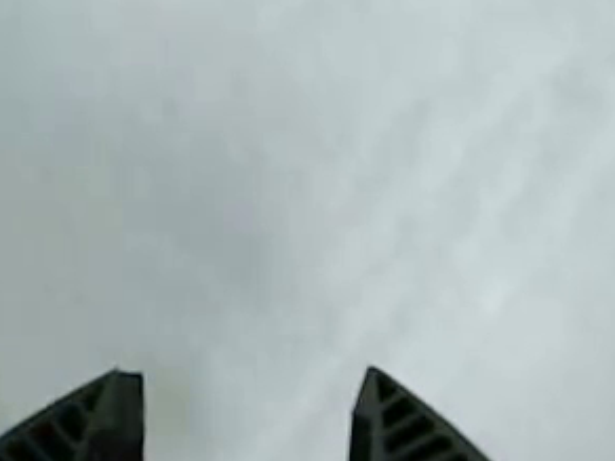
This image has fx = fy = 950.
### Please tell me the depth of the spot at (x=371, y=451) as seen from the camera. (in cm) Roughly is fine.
11

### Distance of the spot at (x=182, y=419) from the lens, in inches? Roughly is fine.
6

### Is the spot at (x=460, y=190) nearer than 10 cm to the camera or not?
no

